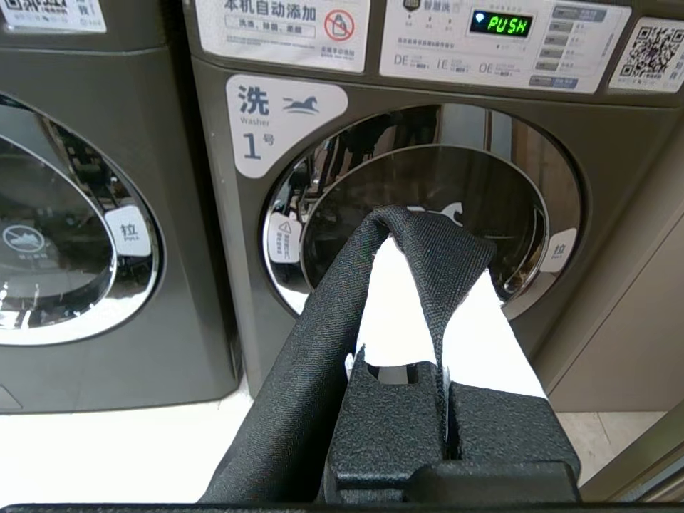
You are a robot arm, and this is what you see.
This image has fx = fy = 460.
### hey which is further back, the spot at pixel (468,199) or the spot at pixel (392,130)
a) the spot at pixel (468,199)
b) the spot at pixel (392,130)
a) the spot at pixel (468,199)

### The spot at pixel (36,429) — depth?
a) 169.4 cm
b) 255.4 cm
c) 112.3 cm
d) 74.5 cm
c) 112.3 cm

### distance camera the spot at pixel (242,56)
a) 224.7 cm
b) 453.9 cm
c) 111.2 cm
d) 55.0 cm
d) 55.0 cm

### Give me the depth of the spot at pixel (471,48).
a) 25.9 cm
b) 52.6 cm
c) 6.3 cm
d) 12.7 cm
b) 52.6 cm

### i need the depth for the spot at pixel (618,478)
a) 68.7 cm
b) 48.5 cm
a) 68.7 cm

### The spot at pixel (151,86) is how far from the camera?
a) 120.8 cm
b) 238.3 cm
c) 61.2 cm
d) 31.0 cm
c) 61.2 cm

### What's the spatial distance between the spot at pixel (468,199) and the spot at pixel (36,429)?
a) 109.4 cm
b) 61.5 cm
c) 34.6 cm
a) 109.4 cm

